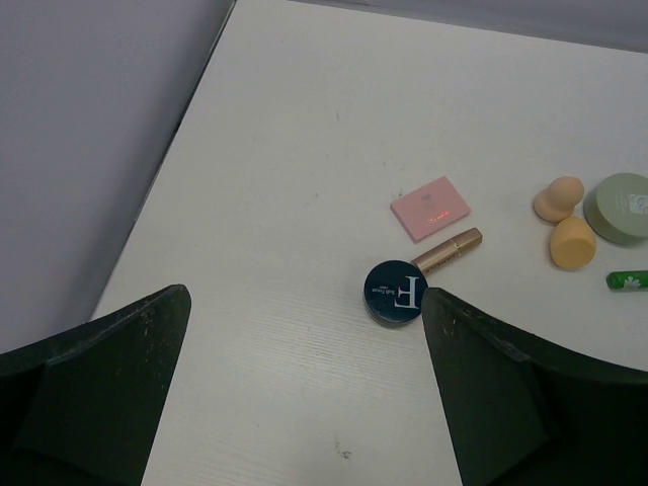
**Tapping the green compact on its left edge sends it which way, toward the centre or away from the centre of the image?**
Away from the centre.

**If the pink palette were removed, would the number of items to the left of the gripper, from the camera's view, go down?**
No.

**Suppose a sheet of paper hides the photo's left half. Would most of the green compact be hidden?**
No.

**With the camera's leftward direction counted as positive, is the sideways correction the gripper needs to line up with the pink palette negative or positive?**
Negative.

